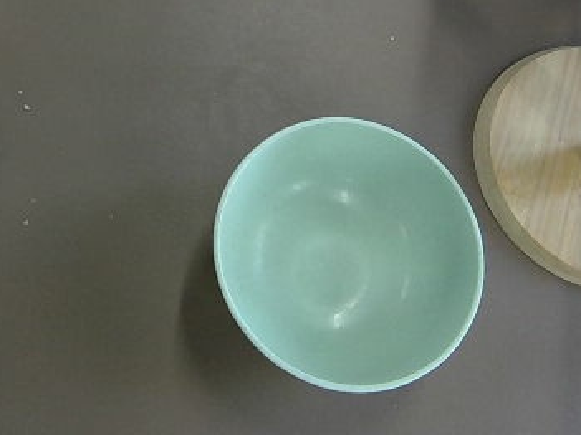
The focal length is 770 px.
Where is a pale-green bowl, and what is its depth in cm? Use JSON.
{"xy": [350, 245], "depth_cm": 41.9}
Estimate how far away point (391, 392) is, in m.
0.407
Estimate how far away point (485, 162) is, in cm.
44.8
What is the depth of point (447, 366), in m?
0.414
